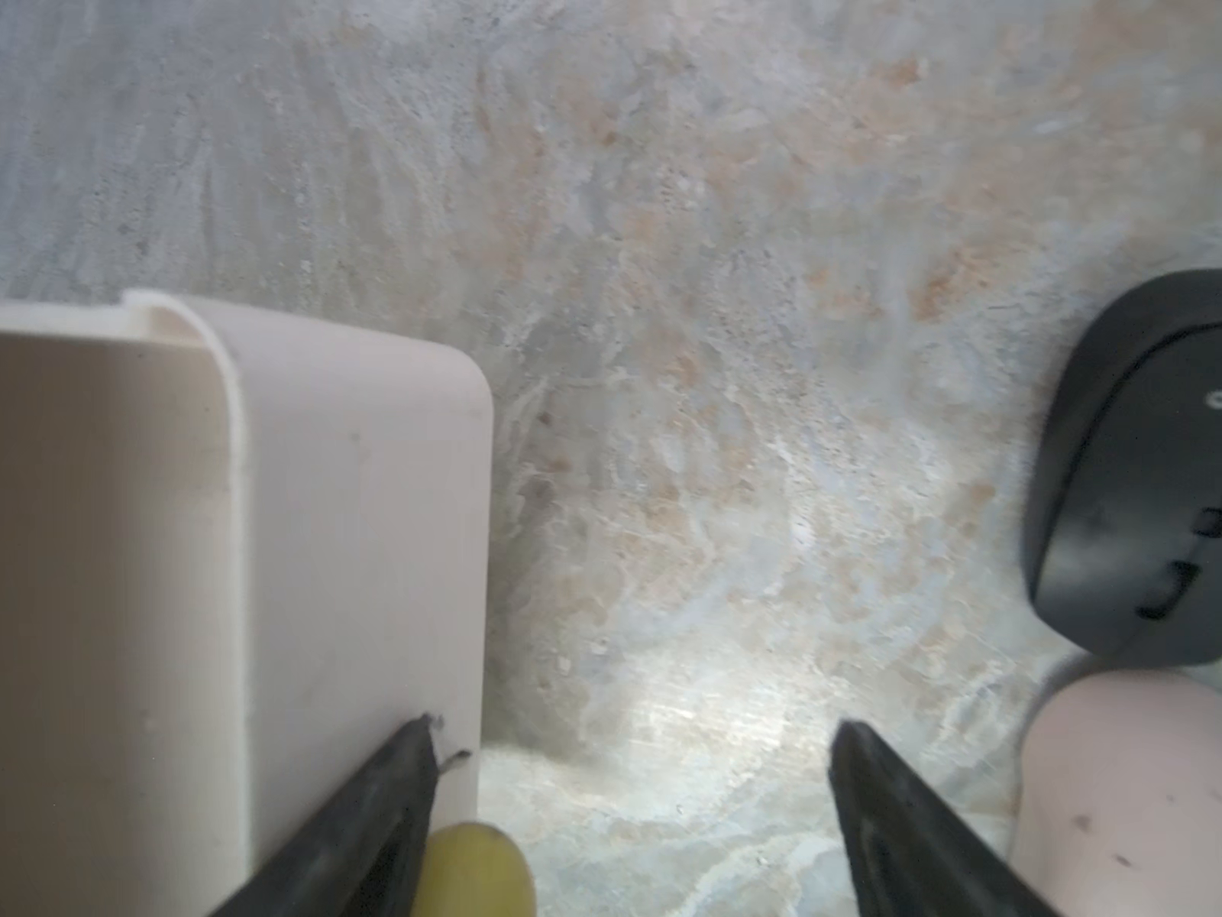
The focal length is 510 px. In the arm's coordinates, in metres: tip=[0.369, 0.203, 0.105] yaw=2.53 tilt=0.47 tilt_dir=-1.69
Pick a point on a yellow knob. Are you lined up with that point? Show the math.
Yellow knob: at (477, 870)
Where the gripper would land: (709, 596)
Error right in the image ≈ -0.028 m
Error up in the image ≈ -0.017 m
Image right, in the arm's axes = (cos(yaw), sin(yaw)) = (cos(2.53), sin(2.53)) = (-0.819, 0.574)
Image up, in the arm's axes = (-sin(yaw), cos(yaw)) = (-0.574, -0.819)
Move = error right × image right + error up × image up = -0.028 × (-0.819, 0.574) + (-0.017) × (-0.574, -0.819) = (0.033, -0.002) m
New position = tip + move = (0.369, 0.203) + (0.033, -0.002) = (0.402, 0.201) m
Length of the move = √(0.033² + (-0.002)²) = 0.033 m
Lined up (within 0.02 m)? 0.033 ≥ 0.02, so no
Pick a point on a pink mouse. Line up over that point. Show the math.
Pink mouse: at (1158, 793)
Where the gripper would land: (709, 596)
Error right in the image ≈ 0.113 m
Error up in the image ≈ -0.025 m
Image right, in the arm's axes = (cos(yaw), sin(yaw)) = (cos(2.53), sin(2.53)) = (-0.819, 0.574)
Image up, in the arm's axes = (-sin(yaw), cos(yaw)) = (-0.574, -0.819)
Move = error right × image right + error up × image up = 0.113 × (-0.819, 0.574) + (-0.025) × (-0.574, -0.819) = (-0.078, 0.085) m
New position = tip + move = (0.369, 0.203) + (-0.078, 0.085) = (0.291, 0.288) m
Length of the move = √((-0.078)² + 0.085²) = 0.115 m
Already lined up (within 0.02 m)? 0.115 ≥ 0.02, so no
